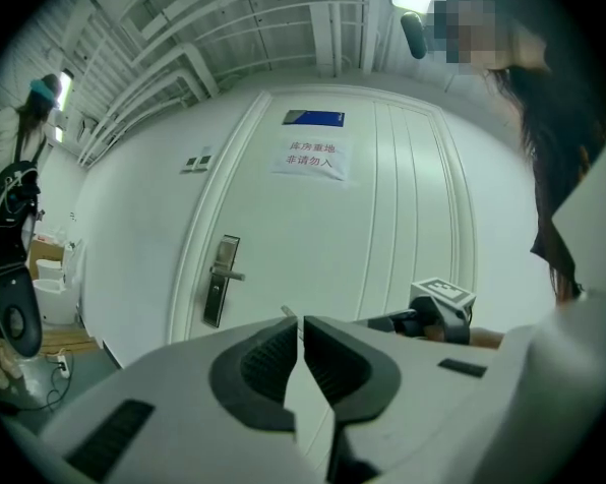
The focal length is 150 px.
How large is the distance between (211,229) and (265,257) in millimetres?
260

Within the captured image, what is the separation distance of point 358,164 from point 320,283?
0.452 meters

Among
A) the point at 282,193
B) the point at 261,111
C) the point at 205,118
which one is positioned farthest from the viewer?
the point at 205,118

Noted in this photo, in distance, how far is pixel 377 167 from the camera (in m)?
0.513

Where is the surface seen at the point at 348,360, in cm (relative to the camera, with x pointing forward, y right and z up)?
(6.3, 2.2, -5.8)

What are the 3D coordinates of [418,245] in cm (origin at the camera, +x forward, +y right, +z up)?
(43.4, 37.7, -1.1)

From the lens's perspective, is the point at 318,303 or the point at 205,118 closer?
the point at 318,303

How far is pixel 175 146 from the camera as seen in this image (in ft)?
2.432

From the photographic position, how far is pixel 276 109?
0.666 meters

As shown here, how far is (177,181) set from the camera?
64.9 cm

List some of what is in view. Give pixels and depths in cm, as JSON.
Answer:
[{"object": "paper sign", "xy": [311, 159], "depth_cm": 55.3}]

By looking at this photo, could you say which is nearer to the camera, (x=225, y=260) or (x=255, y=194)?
(x=225, y=260)

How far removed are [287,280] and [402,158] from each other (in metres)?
0.640

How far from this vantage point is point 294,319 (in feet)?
0.325

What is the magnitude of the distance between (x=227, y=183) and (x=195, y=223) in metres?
0.210

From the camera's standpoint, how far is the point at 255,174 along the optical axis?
573mm

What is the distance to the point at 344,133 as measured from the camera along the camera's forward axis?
1.860 feet

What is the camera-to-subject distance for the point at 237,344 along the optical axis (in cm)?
6.5
